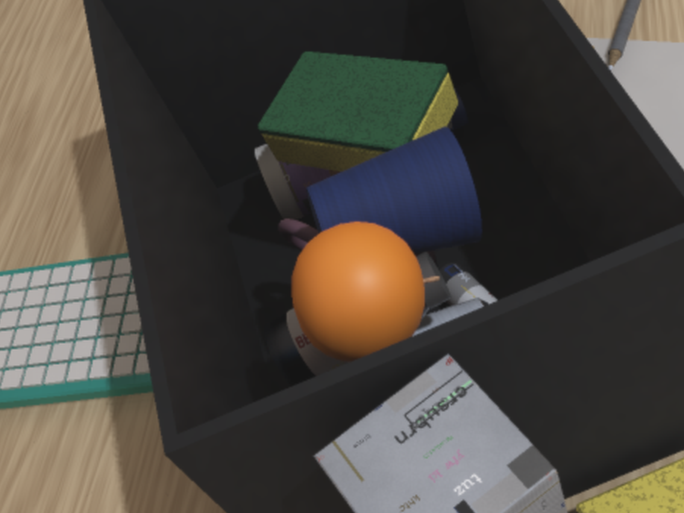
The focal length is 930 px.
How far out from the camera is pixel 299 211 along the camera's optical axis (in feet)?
2.401

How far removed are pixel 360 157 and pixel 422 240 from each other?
0.310 feet

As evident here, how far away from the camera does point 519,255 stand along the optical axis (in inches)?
26.69

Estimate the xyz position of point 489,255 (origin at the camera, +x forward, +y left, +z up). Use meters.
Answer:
(0.686, -0.109, 0.001)

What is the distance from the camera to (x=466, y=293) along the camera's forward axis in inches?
25.22

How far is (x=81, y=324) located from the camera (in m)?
0.745

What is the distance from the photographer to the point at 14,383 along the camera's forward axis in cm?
72.9

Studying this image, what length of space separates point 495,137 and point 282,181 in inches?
6.98

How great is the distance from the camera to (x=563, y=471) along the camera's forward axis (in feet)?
1.750

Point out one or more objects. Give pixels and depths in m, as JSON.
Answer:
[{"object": "marker", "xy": [631, 6], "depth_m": 0.783}]

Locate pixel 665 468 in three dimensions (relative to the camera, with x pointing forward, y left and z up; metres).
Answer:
(0.527, -0.187, -0.122)

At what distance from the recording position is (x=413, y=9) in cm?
73.0

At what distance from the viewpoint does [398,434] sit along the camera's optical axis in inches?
15.22
